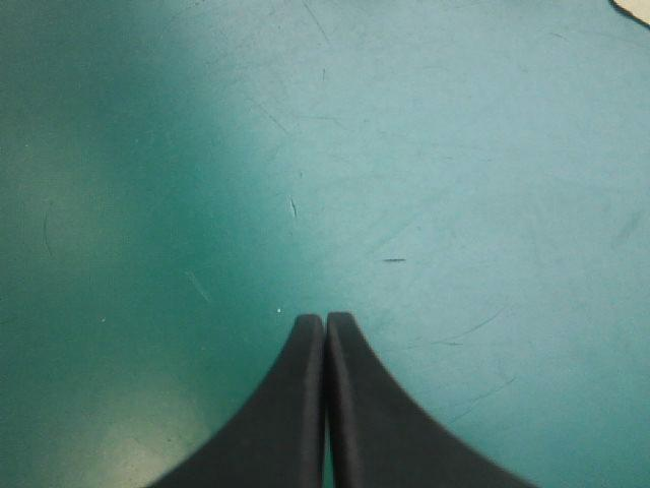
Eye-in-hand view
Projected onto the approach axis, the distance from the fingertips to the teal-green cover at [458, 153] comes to 0.122 meters.
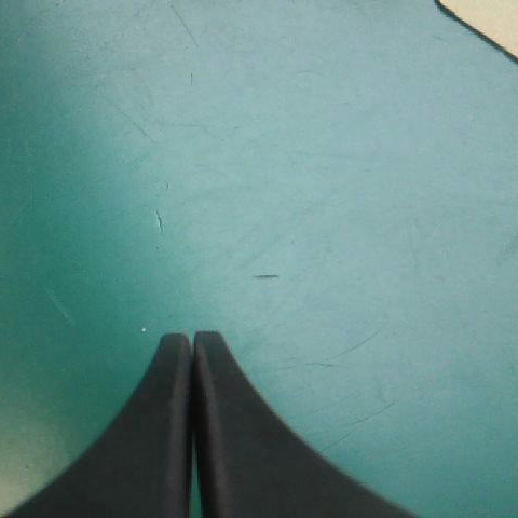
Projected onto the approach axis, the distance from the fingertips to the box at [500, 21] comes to 0.157 meters.
